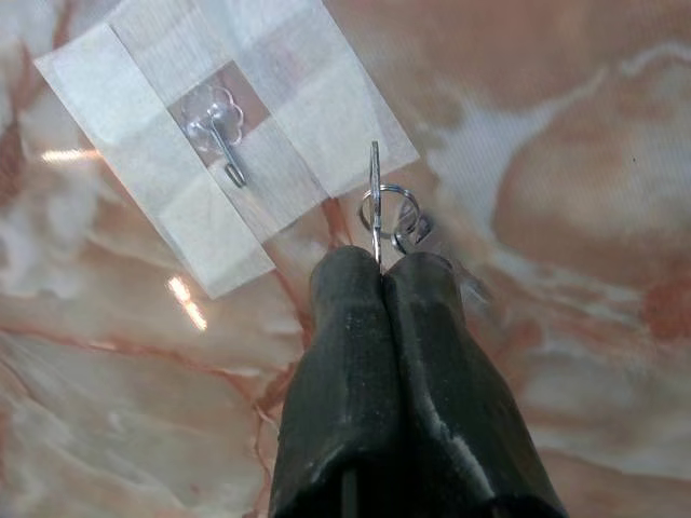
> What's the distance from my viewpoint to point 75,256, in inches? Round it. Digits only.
7
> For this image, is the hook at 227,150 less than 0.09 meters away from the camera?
No
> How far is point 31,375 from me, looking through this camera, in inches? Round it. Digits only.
8
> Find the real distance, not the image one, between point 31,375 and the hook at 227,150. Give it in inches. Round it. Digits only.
6
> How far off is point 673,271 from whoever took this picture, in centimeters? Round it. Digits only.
14
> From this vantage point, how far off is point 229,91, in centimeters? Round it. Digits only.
14
